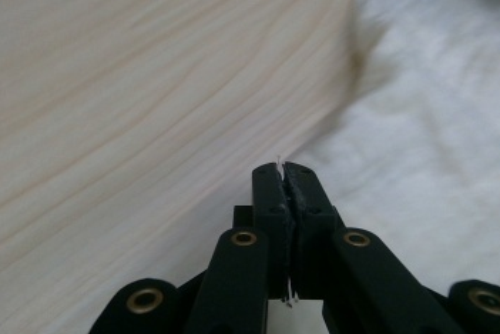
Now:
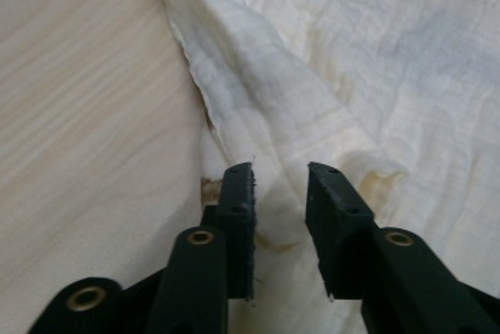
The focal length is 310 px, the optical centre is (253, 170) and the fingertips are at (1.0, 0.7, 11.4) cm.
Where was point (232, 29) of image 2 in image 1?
[485, 108]
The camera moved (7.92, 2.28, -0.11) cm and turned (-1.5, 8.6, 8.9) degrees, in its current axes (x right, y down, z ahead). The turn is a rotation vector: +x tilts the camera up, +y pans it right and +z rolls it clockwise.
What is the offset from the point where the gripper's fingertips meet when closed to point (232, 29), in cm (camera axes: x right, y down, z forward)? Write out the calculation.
In image 1: (485, 108)
Lens distortion: small
Corrected for the turn = (485, 108) rotated by (1.5, -8.6, -8.9) degrees = (409, 77)
Parallax in x = 409 - 232 = 177 px
Pixels from centre = 409 - 253 = 156 px
Depth = (focal length * move right - pixels from centre * move ahead) / parallax = (310 * 7.92 - 156 * (-0.11)) / 177 = (2455.2 - (-17.16)) / 177 = 2472.36 / 177 = 14.0 cm
Right of the camera = (x - centre x) * depth / focal length = (232 - 253) * 14.0 / 310 = -0.9 cm
Down from the camera = (y - centre y) * depth / focal length = (29 - 170) * 14.0 / 310 = -6.4 cm
Offset = (right, down, depth) - fingertips = (-0.9, -6.4, 14.0) - (1.0, 0.7, 11.4) = (-1.9, -7.1, 2.6) cm
Between the fingers? no
